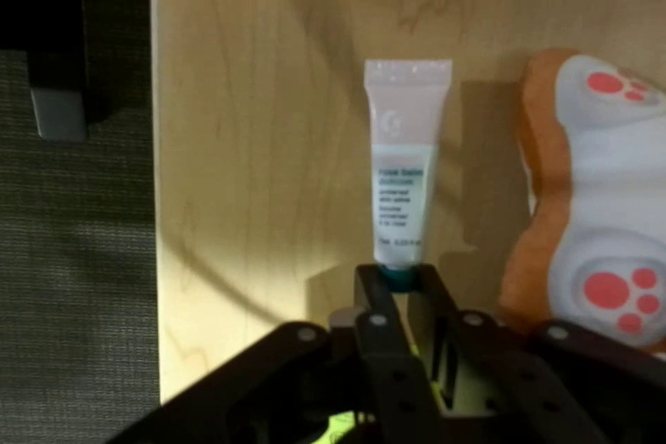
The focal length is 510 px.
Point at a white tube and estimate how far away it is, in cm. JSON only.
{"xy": [406, 168], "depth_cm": 14.2}
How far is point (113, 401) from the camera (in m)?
1.125
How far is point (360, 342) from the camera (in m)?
0.118
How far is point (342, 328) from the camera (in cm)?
13.2
